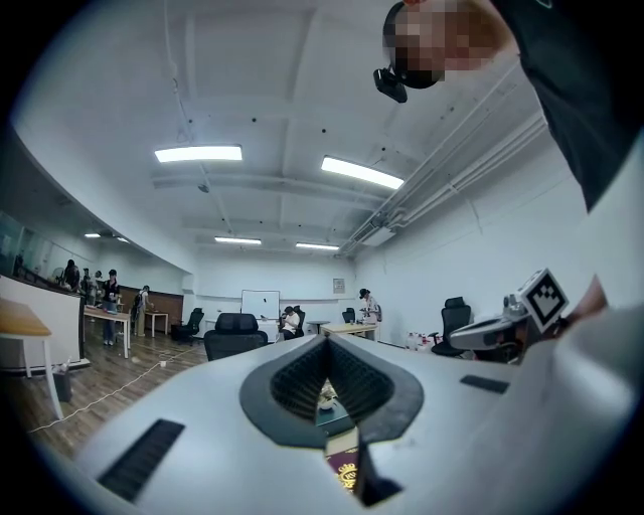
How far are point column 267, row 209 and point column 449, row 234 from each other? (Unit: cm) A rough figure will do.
About 400 centimetres.

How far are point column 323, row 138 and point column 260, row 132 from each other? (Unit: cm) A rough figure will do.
About 102 centimetres.

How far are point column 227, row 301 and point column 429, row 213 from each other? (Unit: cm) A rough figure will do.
About 587 centimetres.

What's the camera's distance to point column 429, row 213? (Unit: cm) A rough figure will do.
Looks like 274 centimetres.

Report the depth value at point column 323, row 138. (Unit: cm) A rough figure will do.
It's roughly 207 centimetres from the lens.

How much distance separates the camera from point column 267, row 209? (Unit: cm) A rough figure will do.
Its depth is about 354 centimetres.

